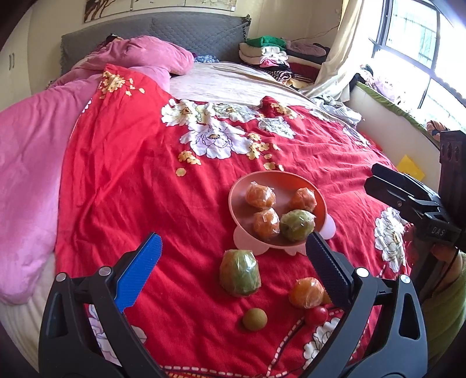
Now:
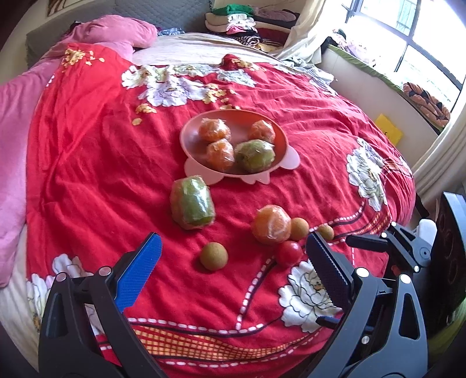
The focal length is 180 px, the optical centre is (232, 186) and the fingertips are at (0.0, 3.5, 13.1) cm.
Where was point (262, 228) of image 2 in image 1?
[300, 299]
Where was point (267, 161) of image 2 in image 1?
[308, 233]
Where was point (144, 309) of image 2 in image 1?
[189, 360]
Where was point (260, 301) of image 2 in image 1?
[288, 354]
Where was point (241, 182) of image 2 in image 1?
[284, 253]
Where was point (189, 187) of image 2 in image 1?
[242, 264]
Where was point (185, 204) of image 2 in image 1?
[237, 279]
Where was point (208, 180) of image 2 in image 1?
[255, 250]
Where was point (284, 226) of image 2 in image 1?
[319, 297]
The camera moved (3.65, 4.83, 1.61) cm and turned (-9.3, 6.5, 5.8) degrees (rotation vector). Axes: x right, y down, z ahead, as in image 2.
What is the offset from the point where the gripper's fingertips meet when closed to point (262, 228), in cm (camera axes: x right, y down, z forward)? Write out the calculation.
In image 1: (300, 299)
Lens distortion: too large to triangulate
Estimated depth ≈ 16.6 cm
Right of the camera = (x − centre x) × depth ÷ focal length = (262 − 232) × 16.6 ÷ 180 = 2.8 cm
Down from the camera = (y − centre y) × depth ÷ focal length = (228 − 186) × 16.6 ÷ 180 = 3.9 cm
From the fingertips = (right, down, depth) − fingertips = (2.8, 3.9, 16.6) − (0.0, 3.5, 13.1) = (2.8, 0.4, 3.5) cm
Would closing now pinch that exact spot? no
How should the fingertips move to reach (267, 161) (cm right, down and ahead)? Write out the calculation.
In image 1: (308, 233)
Lens distortion: too large to triangulate
Estimated depth ≈ 22.4 cm
Right of the camera = (x − centre x) × depth ÷ focal length = (267 − 232) × 22.4 ÷ 180 = 4.4 cm
Down from the camera = (y − centre y) × depth ÷ focal length = (161 − 186) × 22.4 ÷ 180 = -3.1 cm
From the fingertips = (right, down, depth) − fingertips = (4.4, -3.1, 22.4) − (0.0, 3.5, 13.1) = (4.4, -6.6, 9.3) cm
Would closing now pinch that exact spot? no
